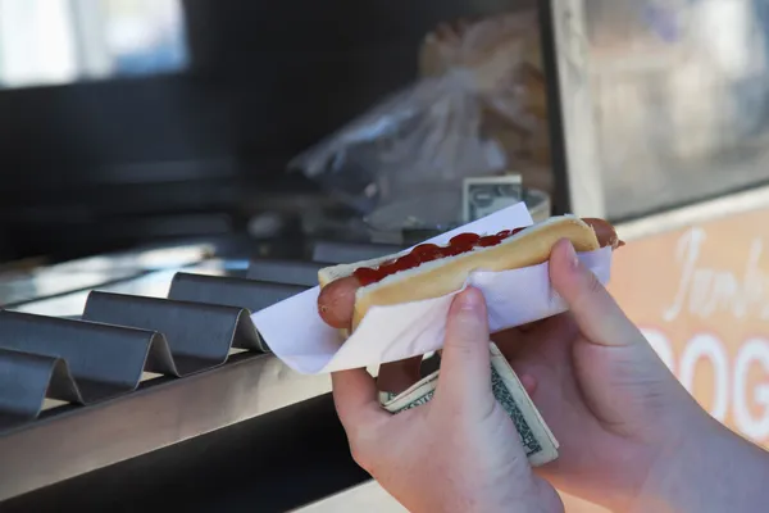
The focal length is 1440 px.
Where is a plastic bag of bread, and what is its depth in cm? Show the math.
Pixel: (441, 128)
Endpoints: (346, 203), (538, 49)
Span in pixels = sqrt((538 - 346)**2 + (203 - 49)**2) = 246 px
Actual span ~ 21.0 cm
Depth = focal length * actual span / span in pixels = 1440 * 21.0 / 246 = 122.9 cm
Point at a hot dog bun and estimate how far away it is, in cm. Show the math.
Pixel: (462, 264)
Endpoints: (321, 285), (592, 231)
Span in pixels = sqrt((592 - 321)**2 + (285 - 231)**2) = 276 px
Actual span ~ 14.4 cm
Depth = focal length * actual span / span in pixels = 1440 * 14.4 / 276 = 75.1 cm
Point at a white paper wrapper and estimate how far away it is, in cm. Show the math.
Pixel: (419, 316)
Endpoints: (273, 352), (609, 259)
Span in pixels = sqrt((609 - 273)**2 + (352 - 259)**2) = 349 px
Actual span ~ 18.0 cm
Depth = focal length * actual span / span in pixels = 1440 * 18.0 / 349 = 74.3 cm
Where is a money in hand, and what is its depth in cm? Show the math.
Pixel: (506, 400)
Endpoints: (381, 394), (556, 440)
Span in pixels = sqrt((556 - 381)**2 + (440 - 394)**2) = 181 px
Actual span ~ 9.3 cm
Depth = focal length * actual span / span in pixels = 1440 * 9.3 / 181 = 74.0 cm
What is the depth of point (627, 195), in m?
1.161
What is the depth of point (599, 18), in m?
1.121
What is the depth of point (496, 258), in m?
0.755
